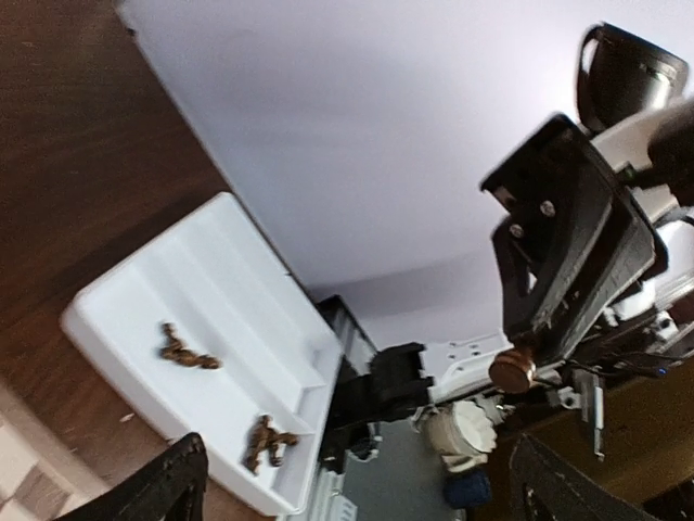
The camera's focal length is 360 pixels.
(1) Could you estimate how far the point at (345, 221) is from the camera?
Solution: Approx. 60.1 cm.
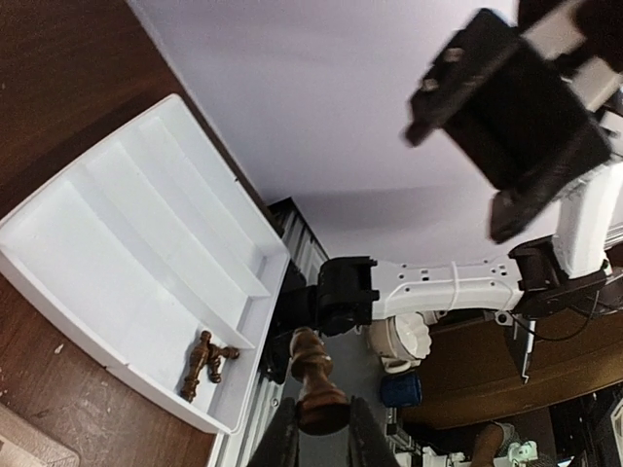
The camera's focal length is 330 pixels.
(2) Could you estimate how far the point at (291, 89) is from the camera?
Solution: Approx. 46.6 cm.
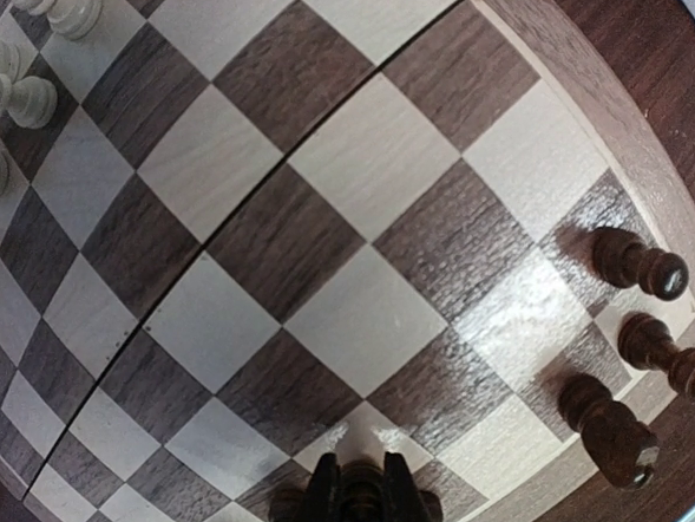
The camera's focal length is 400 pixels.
(3) Could you estimate how far the point at (351, 211) is from the camera?
Solution: Approx. 9.4 cm.
